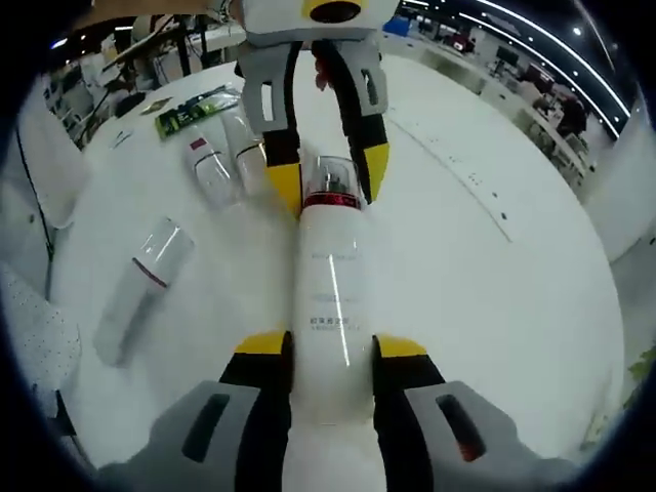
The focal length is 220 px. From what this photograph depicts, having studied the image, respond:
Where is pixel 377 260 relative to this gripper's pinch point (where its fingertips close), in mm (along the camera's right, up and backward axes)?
(23, 41, -30)

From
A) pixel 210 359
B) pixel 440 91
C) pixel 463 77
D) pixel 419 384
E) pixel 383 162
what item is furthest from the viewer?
pixel 463 77

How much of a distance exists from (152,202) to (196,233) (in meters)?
0.08

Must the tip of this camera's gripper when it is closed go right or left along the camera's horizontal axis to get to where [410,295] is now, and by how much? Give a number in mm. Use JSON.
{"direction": "right", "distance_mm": 46}

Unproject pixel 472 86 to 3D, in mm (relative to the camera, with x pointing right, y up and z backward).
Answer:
(2081, 2303, -2080)

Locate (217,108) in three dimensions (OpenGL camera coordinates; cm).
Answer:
(-17.2, 20.2, -24.9)

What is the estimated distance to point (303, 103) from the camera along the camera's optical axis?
0.27 meters

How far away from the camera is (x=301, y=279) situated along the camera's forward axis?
0.12 m

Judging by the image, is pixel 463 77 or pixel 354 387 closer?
pixel 354 387

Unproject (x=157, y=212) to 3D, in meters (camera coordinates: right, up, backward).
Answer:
(-0.167, 0.028, -0.156)

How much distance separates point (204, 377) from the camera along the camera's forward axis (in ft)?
0.34

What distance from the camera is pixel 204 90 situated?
29.7 centimetres

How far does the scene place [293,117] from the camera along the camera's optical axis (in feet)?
0.39

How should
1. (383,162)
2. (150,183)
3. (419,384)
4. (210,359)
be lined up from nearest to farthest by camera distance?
(419,384) < (210,359) < (383,162) < (150,183)

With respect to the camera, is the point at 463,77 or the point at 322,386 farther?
the point at 463,77

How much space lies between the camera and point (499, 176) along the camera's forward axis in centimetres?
24.8

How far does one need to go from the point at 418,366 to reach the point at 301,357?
5.3 cm

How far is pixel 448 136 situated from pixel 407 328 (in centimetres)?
29.3

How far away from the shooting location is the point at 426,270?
0.16 meters

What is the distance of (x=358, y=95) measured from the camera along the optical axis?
0.390 ft

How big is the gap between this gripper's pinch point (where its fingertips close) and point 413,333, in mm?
46

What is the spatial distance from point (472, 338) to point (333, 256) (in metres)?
0.13

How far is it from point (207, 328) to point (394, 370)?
118mm

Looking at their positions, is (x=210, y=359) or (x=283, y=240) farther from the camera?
(x=283, y=240)

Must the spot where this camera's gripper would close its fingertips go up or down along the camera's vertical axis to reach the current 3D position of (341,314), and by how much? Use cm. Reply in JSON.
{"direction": "up", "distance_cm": 2.0}

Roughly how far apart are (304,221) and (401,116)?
0.860 feet

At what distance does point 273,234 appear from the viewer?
0.522 feet
